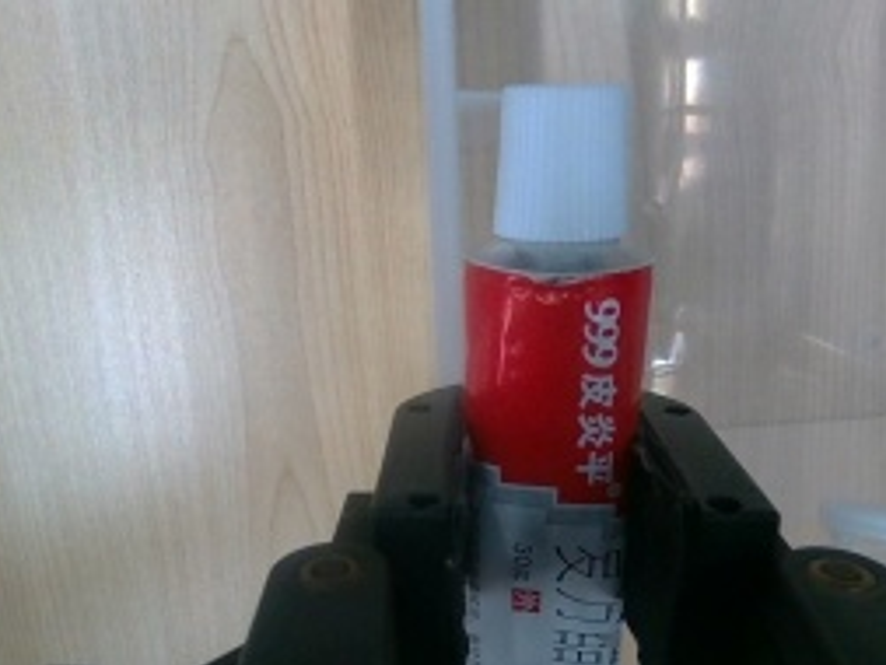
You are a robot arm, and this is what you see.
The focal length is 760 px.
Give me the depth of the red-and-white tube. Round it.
Approximately 9 centimetres
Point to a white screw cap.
(x=562, y=162)
